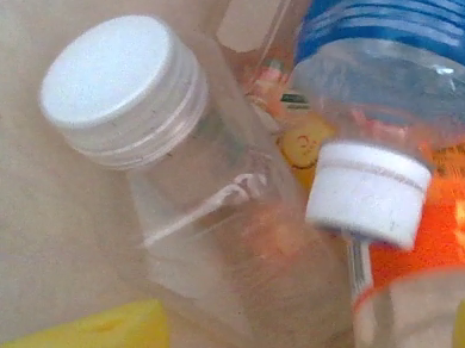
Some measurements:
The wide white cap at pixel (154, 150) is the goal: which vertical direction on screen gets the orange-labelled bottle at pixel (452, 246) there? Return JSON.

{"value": "up"}

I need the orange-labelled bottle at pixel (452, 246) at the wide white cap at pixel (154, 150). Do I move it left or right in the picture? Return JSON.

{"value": "left"}

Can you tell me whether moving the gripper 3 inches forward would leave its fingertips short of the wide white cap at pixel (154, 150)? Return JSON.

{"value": false}

